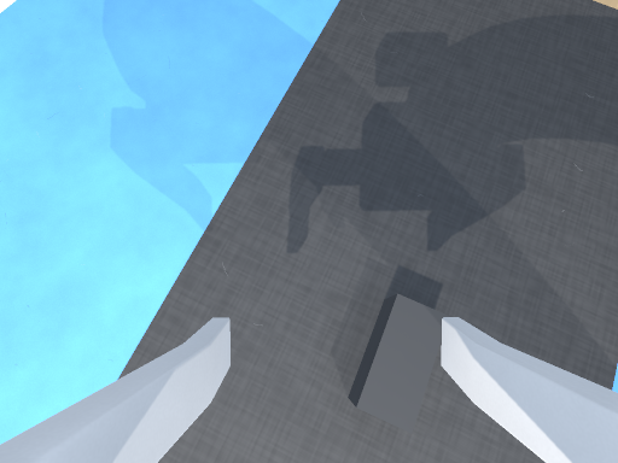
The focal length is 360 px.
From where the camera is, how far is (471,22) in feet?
1.053

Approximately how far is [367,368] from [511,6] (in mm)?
343

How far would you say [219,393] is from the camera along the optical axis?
9.01 inches

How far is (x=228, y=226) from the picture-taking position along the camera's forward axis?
0.260 m

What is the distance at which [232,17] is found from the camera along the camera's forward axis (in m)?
0.316

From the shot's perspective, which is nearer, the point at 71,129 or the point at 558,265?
the point at 558,265

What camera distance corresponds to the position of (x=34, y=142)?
0.276 m

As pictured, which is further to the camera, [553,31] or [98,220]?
[553,31]

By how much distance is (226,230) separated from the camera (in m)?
0.259

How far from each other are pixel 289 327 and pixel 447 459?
127mm

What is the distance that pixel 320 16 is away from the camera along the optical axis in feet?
1.047

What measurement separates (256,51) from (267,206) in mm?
142

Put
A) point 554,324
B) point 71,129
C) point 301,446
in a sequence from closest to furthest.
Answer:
point 301,446 < point 554,324 < point 71,129

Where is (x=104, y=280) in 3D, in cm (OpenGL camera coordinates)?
(-14.1, -3.4, -24.8)

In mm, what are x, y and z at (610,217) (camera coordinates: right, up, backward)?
(227, 10, -272)

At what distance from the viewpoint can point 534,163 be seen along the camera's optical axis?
283 millimetres

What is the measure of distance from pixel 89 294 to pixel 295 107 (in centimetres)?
20.4

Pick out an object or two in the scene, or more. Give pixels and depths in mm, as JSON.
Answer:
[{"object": "block", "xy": [398, 362], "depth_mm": 205}]
